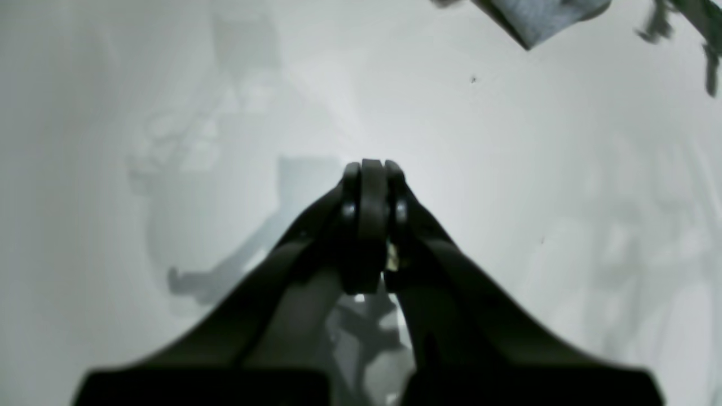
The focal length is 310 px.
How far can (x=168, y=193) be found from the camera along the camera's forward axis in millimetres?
191

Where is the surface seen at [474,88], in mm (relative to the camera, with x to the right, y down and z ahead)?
(75, -82, 214)

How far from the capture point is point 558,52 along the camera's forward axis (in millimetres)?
222

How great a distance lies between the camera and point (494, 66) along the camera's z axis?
0.218 metres

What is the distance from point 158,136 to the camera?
0.195 meters

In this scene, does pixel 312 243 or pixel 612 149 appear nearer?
pixel 312 243

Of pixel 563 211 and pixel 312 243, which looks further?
pixel 563 211

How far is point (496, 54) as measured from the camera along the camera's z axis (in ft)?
0.718

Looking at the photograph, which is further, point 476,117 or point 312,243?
point 476,117

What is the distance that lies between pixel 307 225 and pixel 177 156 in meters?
0.152

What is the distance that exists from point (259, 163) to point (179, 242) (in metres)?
0.068

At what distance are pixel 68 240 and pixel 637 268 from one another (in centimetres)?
36.1

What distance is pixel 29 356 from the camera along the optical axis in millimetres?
169

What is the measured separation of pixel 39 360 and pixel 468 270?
0.795 feet

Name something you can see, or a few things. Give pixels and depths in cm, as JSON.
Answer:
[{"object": "t-shirt", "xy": [541, 17], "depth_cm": 21.6}]

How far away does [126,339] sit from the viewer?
6.89 inches

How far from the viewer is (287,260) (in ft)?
0.245

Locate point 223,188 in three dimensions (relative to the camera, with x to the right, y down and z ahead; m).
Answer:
(-0.091, -0.012, 0.194)
